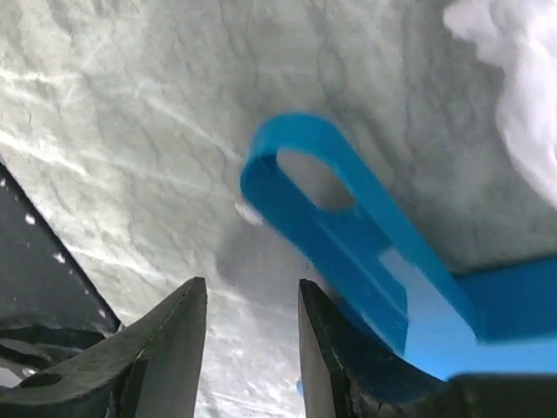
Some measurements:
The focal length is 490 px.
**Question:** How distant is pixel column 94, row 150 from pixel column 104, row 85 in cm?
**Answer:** 2.3 centimeters

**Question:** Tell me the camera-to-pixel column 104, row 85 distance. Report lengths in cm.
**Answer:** 11.3 centimeters

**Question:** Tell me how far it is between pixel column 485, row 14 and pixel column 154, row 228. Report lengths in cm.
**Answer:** 10.7 centimeters

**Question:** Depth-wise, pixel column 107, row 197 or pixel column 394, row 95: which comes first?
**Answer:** Pixel column 394, row 95

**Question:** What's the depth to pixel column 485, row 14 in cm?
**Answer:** 7.8 centimeters

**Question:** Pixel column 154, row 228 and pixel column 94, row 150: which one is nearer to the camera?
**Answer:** Pixel column 94, row 150

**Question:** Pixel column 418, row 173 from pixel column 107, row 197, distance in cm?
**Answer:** 8.8 centimeters

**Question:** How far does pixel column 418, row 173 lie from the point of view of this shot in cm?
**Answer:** 11.4 centimeters

